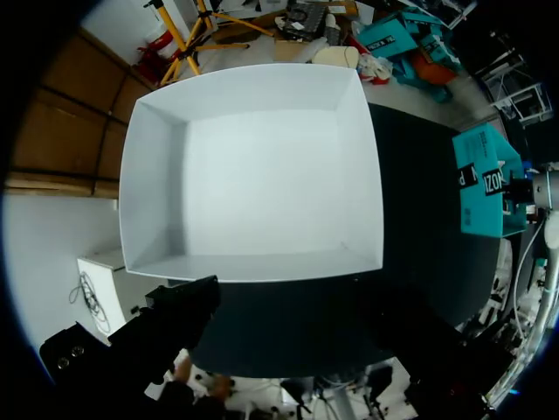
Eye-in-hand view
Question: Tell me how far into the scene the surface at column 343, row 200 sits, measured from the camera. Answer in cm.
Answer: 34.3

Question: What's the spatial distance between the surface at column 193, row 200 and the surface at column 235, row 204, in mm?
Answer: 91

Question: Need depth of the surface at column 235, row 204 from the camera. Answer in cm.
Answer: 34.1

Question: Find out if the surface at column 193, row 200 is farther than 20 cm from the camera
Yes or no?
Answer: yes

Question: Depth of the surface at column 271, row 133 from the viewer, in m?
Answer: 0.339

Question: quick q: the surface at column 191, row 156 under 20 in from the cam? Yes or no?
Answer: yes

